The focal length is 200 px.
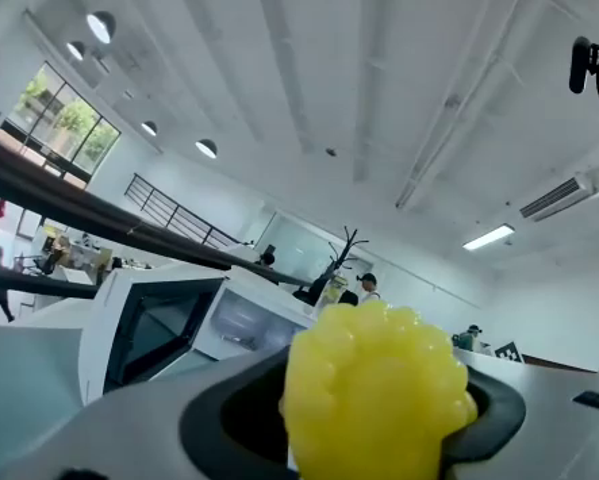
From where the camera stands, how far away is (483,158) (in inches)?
72.78

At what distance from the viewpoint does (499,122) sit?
1.342m

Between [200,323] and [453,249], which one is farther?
[453,249]

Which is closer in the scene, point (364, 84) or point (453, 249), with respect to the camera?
point (364, 84)

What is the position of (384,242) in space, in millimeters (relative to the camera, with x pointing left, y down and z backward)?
(-1807, 51, -4101)

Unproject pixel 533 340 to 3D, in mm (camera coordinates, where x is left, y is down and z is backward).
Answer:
(-3476, 1582, -1624)

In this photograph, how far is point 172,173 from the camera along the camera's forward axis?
5.739 metres

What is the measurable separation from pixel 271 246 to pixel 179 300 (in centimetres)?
401.3

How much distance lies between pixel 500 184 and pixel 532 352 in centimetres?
268.0

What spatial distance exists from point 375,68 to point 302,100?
1.618 meters

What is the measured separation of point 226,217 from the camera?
509.5cm

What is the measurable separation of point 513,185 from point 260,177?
514.4 centimetres

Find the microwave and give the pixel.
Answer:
(208, 323)

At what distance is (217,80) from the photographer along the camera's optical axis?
11.548ft

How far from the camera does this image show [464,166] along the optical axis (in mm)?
2187

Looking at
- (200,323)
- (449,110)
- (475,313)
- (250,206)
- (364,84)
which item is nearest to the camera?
(200,323)

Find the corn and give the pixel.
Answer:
(376, 410)

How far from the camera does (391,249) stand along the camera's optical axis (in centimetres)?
403.2

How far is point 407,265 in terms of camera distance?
3.857 meters
